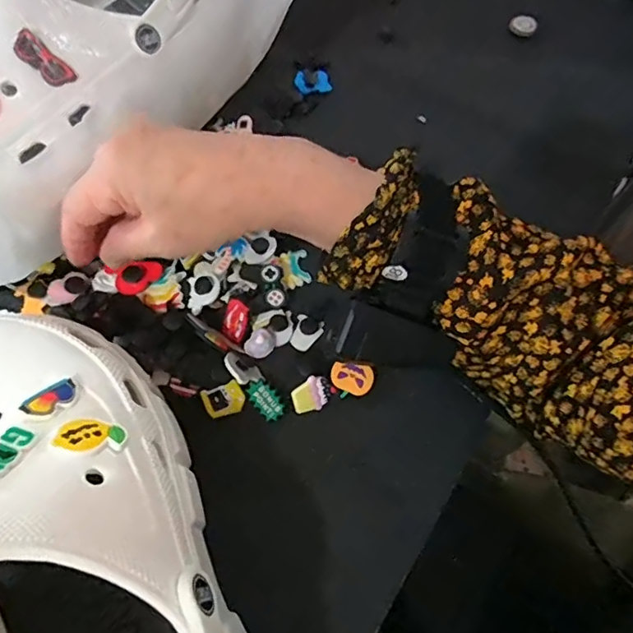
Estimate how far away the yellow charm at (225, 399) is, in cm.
30.4
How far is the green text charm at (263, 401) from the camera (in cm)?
30.7
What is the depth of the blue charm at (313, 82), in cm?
42.8
